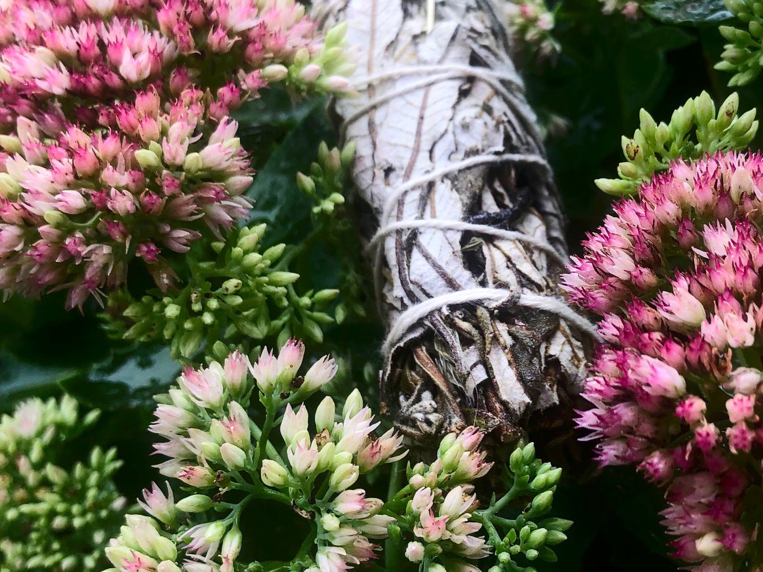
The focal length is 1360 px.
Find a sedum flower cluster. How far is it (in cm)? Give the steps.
Pixel: (332, 530)
Edges: (127, 522), (564, 534)
Size in the image = √((564 - 127)² + (534 - 522)²) = 437 px
Actual size ≈ 7.7 cm
Depth = focal length · actual size / size in the image = 1360 · 7.7 / 437 = 24.0 cm
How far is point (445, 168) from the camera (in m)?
0.280
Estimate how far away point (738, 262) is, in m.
0.226
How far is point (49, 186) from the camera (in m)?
0.251
